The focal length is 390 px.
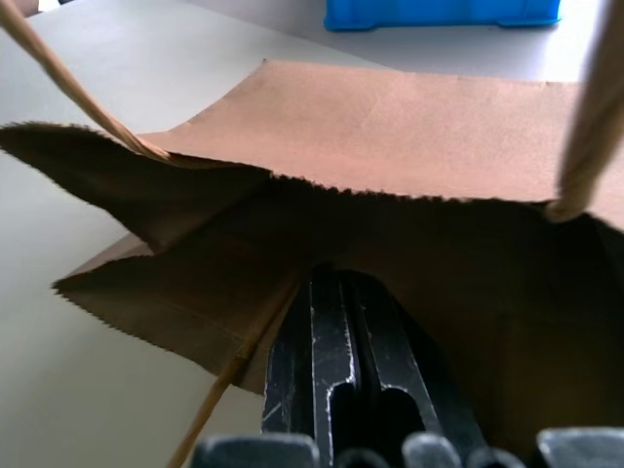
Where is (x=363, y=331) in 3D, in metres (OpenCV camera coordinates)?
(0.010, 0.017, 0.067)

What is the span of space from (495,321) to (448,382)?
37 mm

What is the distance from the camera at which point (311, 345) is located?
6.3 cm

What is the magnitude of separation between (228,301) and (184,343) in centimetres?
1.5

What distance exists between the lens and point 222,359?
96mm

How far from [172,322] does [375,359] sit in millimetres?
63

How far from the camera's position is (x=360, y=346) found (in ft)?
0.216

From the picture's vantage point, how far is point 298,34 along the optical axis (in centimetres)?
31.8

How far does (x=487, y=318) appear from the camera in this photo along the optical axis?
0.090 meters

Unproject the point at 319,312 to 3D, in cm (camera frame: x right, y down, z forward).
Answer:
(0.2, 1.4, 7.0)

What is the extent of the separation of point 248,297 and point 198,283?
0.049 feet

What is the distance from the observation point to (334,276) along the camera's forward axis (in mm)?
81

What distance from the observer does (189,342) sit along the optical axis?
0.326 ft

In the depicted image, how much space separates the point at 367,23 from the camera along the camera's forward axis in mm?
310

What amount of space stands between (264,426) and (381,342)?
0.023 metres

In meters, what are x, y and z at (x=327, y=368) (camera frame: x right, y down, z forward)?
(0.003, 0.021, 0.059)

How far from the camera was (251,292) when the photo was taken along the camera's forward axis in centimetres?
10.8
